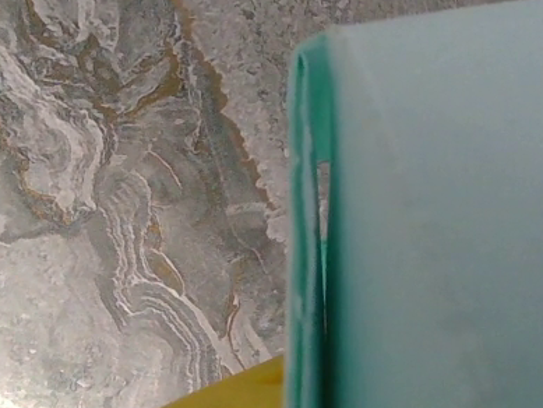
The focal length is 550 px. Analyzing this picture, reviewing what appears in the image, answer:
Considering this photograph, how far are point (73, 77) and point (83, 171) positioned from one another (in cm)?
2.4

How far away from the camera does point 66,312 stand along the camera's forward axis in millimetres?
156

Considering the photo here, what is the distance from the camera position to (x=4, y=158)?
0.139m

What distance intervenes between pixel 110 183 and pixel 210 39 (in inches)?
1.83

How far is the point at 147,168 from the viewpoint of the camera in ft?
0.499

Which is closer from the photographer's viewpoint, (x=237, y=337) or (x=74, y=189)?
(x=74, y=189)

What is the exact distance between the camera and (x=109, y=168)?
14.9cm

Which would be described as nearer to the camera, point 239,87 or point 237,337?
point 239,87

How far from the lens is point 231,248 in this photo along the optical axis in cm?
16.8

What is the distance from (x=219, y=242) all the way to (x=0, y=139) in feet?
0.209

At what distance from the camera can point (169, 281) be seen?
0.164 metres

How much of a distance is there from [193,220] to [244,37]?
0.176 feet

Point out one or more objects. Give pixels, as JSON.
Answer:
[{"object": "card", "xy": [526, 203]}]

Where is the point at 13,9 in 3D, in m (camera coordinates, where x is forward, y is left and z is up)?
(0.130, 0.060, 0.045)

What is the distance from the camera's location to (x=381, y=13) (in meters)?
0.162

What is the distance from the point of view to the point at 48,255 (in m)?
0.150

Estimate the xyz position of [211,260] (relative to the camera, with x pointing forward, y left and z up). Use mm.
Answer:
(167, 18, -17)
